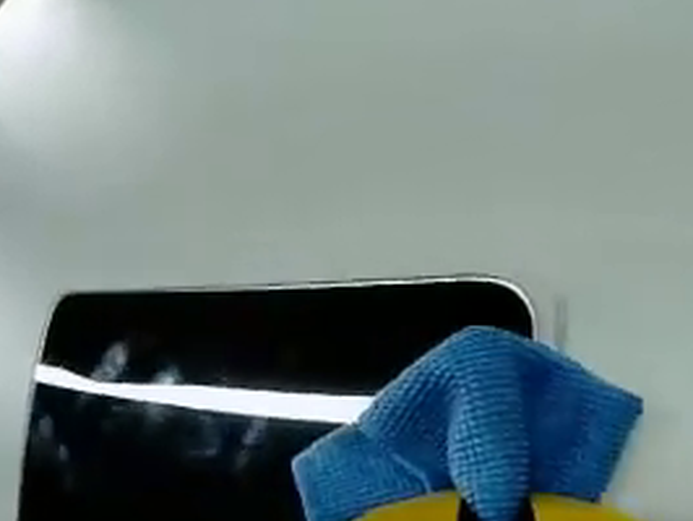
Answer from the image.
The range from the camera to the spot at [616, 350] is 13.2 cm.
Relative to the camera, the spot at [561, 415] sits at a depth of 10.7 cm.
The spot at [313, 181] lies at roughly 20.6 cm from the camera.
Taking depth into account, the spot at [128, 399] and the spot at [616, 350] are 17.5 cm apart.
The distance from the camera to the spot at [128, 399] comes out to 20.0 cm.
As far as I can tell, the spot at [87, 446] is 20.2 cm from the camera.
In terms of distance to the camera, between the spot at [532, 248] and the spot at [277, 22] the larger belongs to the spot at [277, 22].
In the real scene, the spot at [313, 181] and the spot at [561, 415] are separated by 13.1 cm, point to point.
